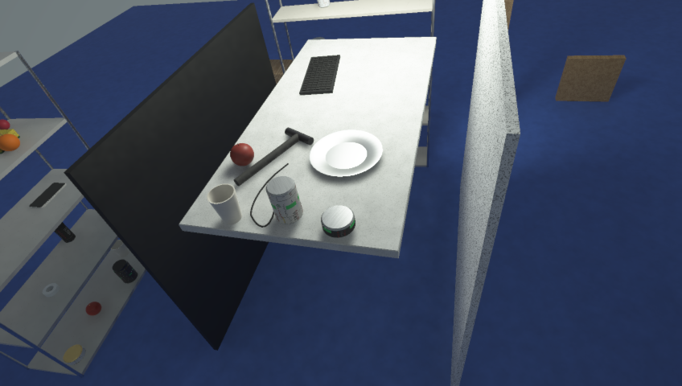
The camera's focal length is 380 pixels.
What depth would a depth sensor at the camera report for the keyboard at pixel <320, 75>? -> 1.53 meters
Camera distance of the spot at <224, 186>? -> 1.00 meters
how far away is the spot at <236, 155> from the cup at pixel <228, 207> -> 0.24 meters
